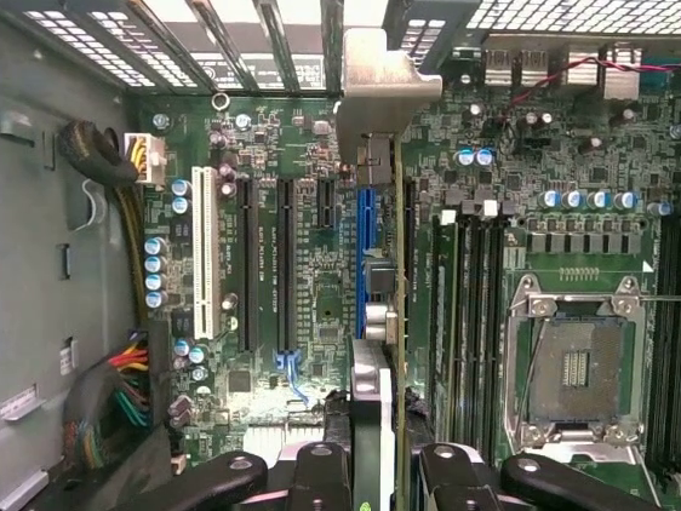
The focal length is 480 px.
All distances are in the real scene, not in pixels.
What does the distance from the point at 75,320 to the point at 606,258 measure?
0.856ft

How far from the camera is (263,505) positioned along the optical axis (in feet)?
0.30

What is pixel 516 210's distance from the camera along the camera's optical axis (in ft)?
0.82

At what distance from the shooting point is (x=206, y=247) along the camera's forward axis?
23.8 cm

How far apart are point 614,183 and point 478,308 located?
0.10m

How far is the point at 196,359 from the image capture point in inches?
9.68

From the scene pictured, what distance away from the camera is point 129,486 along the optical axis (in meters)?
0.19

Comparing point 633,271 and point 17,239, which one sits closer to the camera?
point 17,239

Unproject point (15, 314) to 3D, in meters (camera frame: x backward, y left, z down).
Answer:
(-0.163, 0.111, 0.020)

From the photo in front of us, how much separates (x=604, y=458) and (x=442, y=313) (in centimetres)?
11.7

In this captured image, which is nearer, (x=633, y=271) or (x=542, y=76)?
(x=542, y=76)

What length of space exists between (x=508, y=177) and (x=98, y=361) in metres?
0.22

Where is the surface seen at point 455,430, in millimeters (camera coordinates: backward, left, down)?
(-255, -62, 95)

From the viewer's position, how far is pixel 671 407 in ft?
0.83

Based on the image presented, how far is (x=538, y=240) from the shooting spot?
0.24 m

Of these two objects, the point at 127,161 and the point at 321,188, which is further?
the point at 321,188

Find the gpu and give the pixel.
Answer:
(371,407)

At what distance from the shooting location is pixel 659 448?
257 mm
